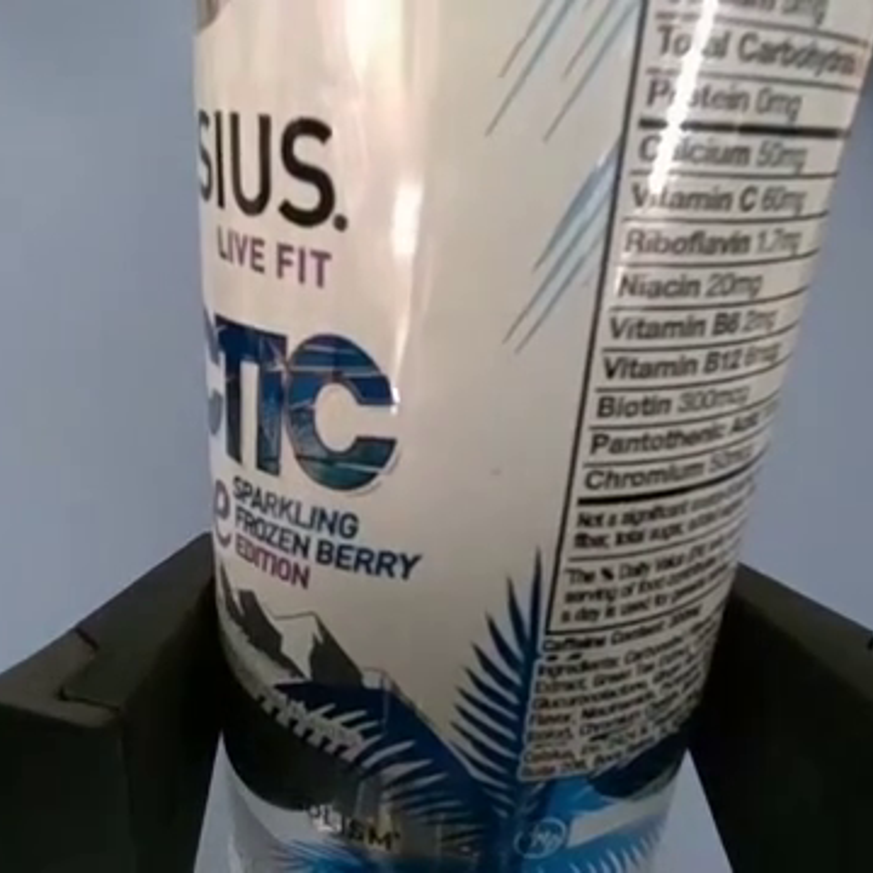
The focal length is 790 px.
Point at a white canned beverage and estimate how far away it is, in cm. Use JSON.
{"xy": [520, 178], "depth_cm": 5.6}
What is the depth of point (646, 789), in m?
0.079
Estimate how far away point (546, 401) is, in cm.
6.1
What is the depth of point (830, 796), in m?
0.069
